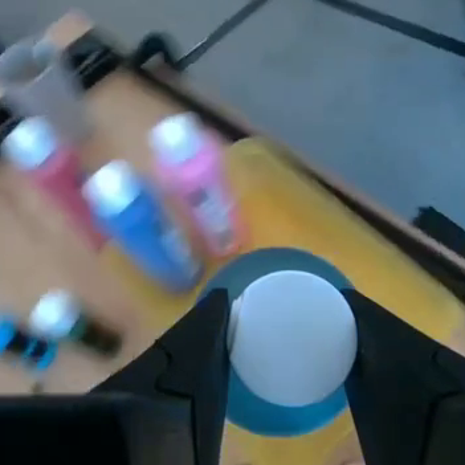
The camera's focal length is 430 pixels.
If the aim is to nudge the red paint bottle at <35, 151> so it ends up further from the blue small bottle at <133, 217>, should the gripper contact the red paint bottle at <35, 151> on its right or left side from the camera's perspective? right
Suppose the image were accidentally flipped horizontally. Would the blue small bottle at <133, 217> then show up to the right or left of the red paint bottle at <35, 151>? left
